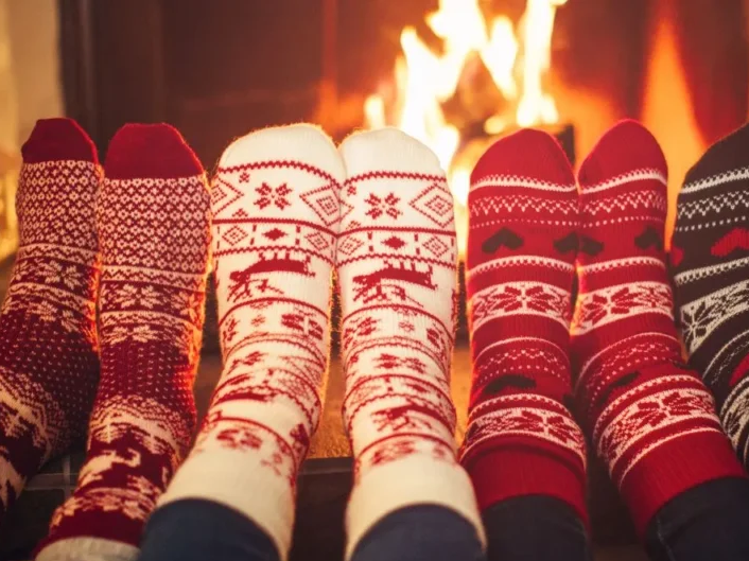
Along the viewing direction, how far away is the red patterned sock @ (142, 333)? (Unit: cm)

93.0 centimetres.

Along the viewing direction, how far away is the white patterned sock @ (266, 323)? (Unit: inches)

35.4 inches.

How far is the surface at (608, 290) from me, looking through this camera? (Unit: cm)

100.1 centimetres.

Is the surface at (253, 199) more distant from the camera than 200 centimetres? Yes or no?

No.

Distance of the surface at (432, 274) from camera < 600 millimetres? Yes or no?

No.

